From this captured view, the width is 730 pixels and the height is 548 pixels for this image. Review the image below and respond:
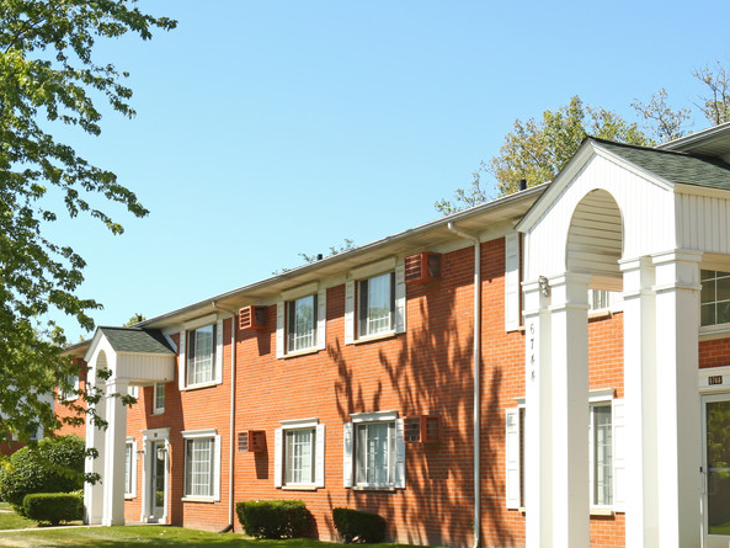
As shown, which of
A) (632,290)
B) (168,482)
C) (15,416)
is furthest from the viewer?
(168,482)

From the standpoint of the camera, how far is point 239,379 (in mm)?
28201

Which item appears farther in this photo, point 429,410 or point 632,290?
point 429,410

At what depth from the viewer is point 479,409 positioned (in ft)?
62.3

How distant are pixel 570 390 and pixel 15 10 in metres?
12.2

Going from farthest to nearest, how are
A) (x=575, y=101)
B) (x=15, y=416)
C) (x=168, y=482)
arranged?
1. (x=575, y=101)
2. (x=168, y=482)
3. (x=15, y=416)

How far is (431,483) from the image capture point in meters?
20.2

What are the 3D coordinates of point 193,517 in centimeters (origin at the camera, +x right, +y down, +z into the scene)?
(-448, 640, 2992)

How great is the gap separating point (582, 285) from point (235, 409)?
15139 mm

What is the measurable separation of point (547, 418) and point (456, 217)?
4.96 metres

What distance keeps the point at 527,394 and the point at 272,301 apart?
41.6 ft

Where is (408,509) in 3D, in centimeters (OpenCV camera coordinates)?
(79, 433, 2077)

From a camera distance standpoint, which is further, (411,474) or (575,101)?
(575,101)

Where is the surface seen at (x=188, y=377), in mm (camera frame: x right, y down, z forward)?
(-4774, 2825, 31237)

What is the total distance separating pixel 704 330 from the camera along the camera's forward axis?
14.9m

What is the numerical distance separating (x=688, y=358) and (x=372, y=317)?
1090 centimetres

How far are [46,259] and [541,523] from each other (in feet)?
33.8

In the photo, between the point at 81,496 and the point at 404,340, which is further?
the point at 81,496

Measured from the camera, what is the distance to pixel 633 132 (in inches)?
1503

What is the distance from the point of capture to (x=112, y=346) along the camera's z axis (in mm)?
31321

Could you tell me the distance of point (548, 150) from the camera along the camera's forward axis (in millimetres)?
41347

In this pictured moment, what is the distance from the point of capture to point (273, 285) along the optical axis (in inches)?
1019

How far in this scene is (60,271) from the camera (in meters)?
20.5
